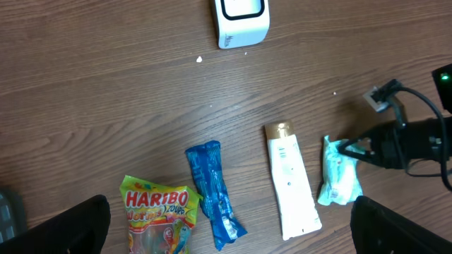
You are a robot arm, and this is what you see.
[INFO] TCP to the packet near column 160, row 205 along tool axis: 20.0 centimeters.
[INFO] in-plane offset from the gripper axis to the white tube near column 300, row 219: Right by 13.3 centimeters / down by 25.9 centimeters.
[INFO] forward distance from the gripper tips along the tool axis to the white tube: 22.7 centimeters.
[INFO] sideways offset of the packet near column 160, row 205 from fingertips: Left by 10.5 centimeters.
